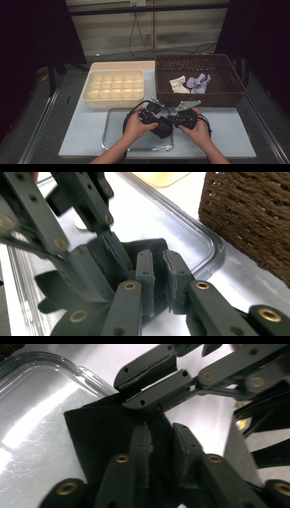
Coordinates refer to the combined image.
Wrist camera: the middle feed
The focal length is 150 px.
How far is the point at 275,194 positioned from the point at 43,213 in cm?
14.4

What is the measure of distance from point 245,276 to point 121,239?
135mm

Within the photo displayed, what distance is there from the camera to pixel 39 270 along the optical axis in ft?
0.555

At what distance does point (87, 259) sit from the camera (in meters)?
0.085

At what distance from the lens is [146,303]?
0.228ft

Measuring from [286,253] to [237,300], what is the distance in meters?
0.052

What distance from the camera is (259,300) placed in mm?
127

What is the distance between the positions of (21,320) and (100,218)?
0.429 feet

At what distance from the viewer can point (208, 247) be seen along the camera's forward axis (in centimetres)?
15.9

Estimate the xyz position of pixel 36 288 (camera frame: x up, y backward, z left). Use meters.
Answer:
(-0.037, -0.158, 0.117)

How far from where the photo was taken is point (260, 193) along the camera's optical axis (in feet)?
0.358

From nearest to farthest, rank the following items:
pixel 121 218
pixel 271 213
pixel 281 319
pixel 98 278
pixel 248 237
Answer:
pixel 281 319 < pixel 98 278 < pixel 271 213 < pixel 248 237 < pixel 121 218

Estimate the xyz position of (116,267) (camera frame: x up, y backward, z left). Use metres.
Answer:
(-0.009, -0.097, 0.019)

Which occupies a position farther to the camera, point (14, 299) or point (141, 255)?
point (14, 299)

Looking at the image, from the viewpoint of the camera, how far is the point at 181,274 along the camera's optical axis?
6.8 centimetres

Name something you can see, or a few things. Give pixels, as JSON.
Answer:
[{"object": "cloth", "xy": [150, 245]}]

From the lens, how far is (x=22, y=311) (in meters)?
0.146

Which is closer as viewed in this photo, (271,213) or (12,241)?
(12,241)
